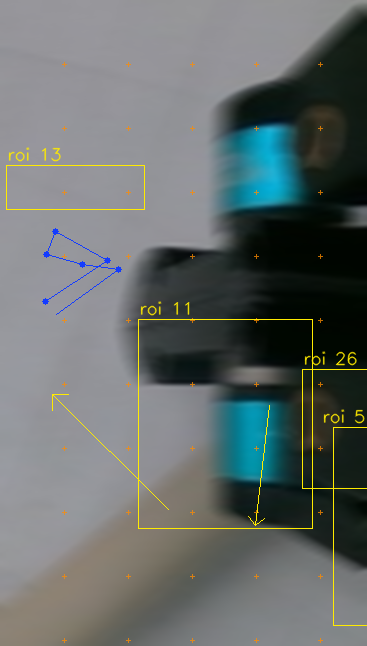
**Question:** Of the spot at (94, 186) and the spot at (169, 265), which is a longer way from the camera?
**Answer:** The spot at (94, 186), by depth.

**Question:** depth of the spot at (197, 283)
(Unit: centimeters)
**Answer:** Approximately 8.4 cm.

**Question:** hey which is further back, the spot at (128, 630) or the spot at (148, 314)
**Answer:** The spot at (128, 630) is the farther one.

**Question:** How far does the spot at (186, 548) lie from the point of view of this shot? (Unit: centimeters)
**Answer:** Roughly 10.8 cm from the viewpoint.

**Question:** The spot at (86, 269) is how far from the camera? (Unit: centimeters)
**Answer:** That's 14.4 cm.

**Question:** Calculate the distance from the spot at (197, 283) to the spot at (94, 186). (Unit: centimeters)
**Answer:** My estimate is 6.9 cm.

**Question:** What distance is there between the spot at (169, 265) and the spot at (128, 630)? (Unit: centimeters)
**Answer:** Somewhere around 6.8 cm.

